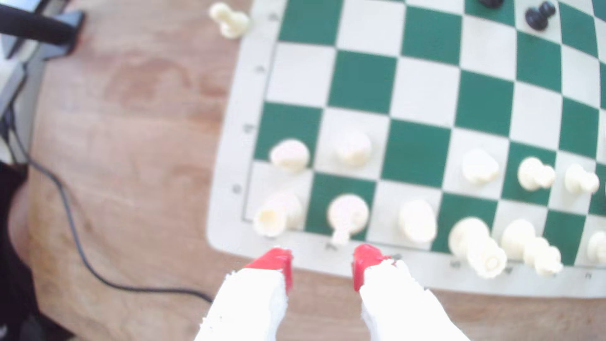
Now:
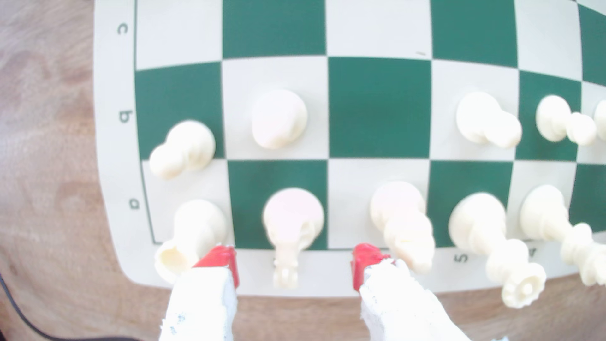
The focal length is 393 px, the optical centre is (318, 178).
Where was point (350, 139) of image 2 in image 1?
[395, 169]
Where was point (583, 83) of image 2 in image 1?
[558, 152]
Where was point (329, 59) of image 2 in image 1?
[391, 118]
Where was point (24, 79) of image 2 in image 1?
[159, 78]
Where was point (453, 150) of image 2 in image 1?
[458, 186]
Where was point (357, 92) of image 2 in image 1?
[402, 141]
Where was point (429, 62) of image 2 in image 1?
[450, 128]
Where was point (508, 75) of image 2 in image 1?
[502, 143]
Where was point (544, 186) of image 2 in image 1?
[520, 219]
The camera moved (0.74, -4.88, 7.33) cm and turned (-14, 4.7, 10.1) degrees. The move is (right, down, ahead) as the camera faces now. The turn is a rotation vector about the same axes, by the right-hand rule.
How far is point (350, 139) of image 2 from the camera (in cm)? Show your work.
Match in image 1: (395, 169)
Lens distortion: small
Corrected for the turn = (395, 169) rotated by (14, -4.7, -10.1) degrees = (353, 60)
Parallax in y = 60 - 139 = -79 px
Pixels from centre = 60 - 178 = -118 px
Depth = (focal length * move down - pixels from centre * move ahead) / parallax = (393 * (-4.88) - (-118) * 7.33) / (-79) = (-1917.84 - (-864.94)) / (-79) = -1052.9 / (-79) = 13.3 cm
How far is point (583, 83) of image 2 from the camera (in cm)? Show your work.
Match in image 1: (558, 152)
Lens distortion: too large to triangulate
Depth: about 12.5 cm
